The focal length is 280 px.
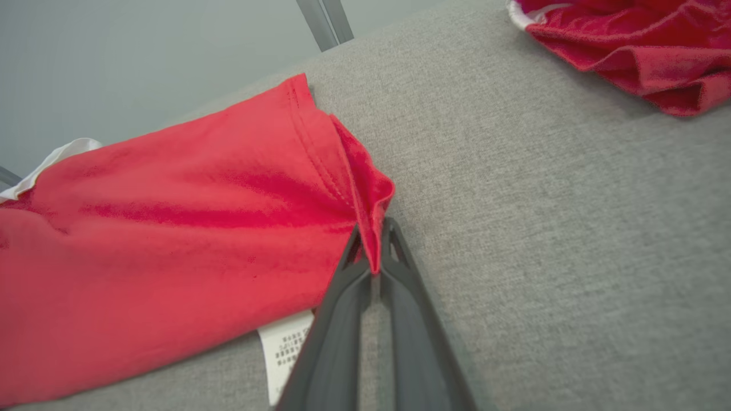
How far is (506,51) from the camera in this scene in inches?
6.91

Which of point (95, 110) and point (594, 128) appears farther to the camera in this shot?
point (95, 110)

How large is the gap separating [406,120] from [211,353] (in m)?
0.154

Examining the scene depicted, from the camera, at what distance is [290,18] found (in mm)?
529

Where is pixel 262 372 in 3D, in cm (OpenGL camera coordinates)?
(-4.1, -6.7, -11.0)

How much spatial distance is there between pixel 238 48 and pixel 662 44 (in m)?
0.643

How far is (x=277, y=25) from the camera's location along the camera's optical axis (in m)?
0.536

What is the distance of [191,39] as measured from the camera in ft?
1.773

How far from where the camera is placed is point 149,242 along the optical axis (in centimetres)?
14.3

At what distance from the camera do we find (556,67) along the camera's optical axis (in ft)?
0.499

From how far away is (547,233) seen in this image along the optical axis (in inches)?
4.10

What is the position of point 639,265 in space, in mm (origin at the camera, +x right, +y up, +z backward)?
(91, -20, -89)

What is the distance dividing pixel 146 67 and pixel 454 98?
69.4cm

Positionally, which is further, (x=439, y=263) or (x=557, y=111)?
(x=557, y=111)

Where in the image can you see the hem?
(370, 229)

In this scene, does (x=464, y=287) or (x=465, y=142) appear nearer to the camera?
(x=464, y=287)

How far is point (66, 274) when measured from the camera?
14.8 centimetres

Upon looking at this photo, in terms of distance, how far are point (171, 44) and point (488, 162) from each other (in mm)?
677
